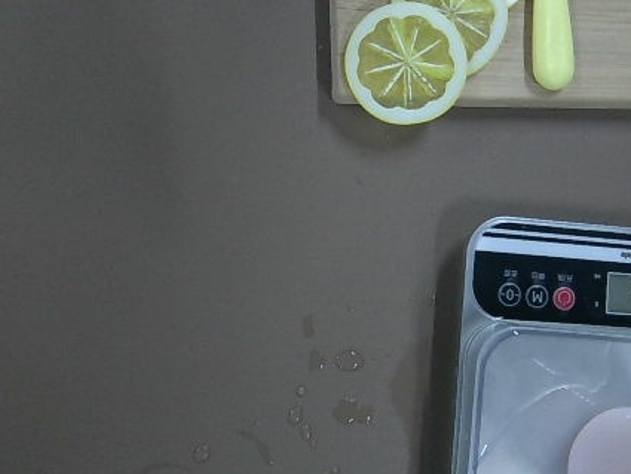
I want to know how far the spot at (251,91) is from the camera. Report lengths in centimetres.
34.5 centimetres.
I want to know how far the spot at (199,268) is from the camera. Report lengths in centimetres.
34.0 centimetres.
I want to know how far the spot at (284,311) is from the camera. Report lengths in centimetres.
34.4 centimetres.
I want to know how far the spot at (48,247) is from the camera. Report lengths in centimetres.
33.2 centimetres.
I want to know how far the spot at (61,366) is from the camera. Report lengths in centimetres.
33.1 centimetres.
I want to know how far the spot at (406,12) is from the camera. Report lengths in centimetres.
32.9 centimetres.
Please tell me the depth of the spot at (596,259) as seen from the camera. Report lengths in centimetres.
34.3 centimetres.
